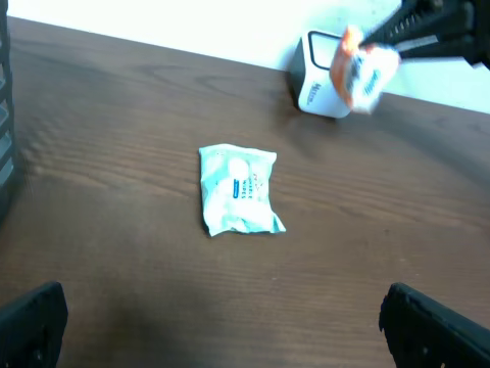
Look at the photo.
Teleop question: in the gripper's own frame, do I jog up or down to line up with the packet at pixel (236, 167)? down
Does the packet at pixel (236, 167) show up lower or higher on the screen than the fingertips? higher
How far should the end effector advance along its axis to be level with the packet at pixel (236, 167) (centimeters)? 22.2cm
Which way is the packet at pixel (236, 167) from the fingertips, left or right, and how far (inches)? 0.6in right
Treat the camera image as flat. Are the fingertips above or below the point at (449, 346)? above
